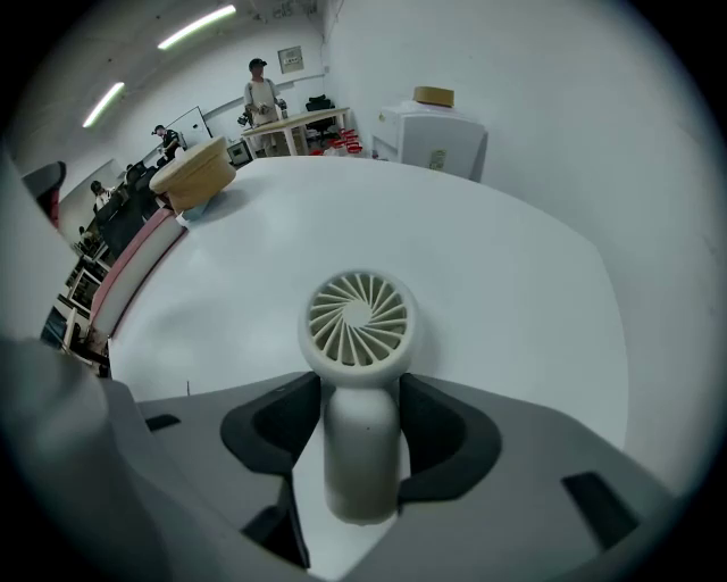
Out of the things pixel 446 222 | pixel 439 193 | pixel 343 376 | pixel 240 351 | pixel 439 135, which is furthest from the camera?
pixel 439 135

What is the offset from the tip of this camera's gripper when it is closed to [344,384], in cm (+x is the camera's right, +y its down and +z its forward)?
(-0.4, 0.3, -1.6)

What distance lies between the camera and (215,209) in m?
0.272

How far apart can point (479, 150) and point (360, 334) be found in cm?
68.9

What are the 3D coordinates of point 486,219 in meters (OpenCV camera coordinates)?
(0.177, -0.098, 0.209)

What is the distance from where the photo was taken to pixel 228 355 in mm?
130

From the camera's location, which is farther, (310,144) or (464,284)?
(310,144)

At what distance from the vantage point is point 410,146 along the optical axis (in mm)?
392

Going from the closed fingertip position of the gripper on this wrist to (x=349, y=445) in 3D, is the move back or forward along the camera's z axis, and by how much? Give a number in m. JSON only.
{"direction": "back", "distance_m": 0.028}

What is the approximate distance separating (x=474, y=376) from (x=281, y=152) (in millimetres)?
3534

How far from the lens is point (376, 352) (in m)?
0.094

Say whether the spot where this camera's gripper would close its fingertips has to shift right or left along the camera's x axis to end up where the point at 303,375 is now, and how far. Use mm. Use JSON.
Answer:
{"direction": "left", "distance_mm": 31}

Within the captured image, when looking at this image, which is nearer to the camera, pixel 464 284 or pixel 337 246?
pixel 464 284

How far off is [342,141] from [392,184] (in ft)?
5.059

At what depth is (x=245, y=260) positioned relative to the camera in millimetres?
189

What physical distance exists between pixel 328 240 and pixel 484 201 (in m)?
0.259

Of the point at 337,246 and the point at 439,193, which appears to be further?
the point at 439,193

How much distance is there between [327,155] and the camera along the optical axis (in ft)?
4.063

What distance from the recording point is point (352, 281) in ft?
0.357

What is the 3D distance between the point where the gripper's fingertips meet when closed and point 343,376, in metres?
0.020

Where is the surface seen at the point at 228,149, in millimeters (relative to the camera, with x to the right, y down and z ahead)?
(-2968, -3019, 2544)

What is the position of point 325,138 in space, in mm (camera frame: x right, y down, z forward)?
(-863, -3290, 3034)

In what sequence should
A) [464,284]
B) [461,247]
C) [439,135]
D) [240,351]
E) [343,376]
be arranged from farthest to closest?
1. [439,135]
2. [461,247]
3. [464,284]
4. [240,351]
5. [343,376]

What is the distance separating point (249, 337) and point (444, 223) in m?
0.258

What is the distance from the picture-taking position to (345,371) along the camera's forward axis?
3.45 inches

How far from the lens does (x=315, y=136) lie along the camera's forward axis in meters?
3.059

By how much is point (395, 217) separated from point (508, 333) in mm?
184
